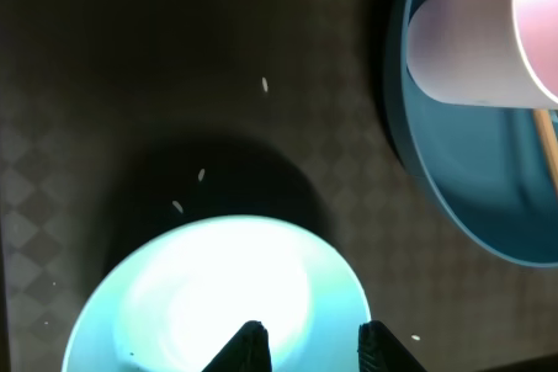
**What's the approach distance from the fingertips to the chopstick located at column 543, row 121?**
Looking down the gripper's axis, the fingertips are behind the chopstick located at column 543, row 121 by 0.134 m.

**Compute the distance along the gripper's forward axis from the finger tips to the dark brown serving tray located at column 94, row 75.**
Looking down the gripper's axis, the fingertips are behind the dark brown serving tray located at column 94, row 75 by 0.101 m.

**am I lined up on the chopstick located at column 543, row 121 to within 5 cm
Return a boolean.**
false

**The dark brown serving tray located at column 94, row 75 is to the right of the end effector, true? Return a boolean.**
false

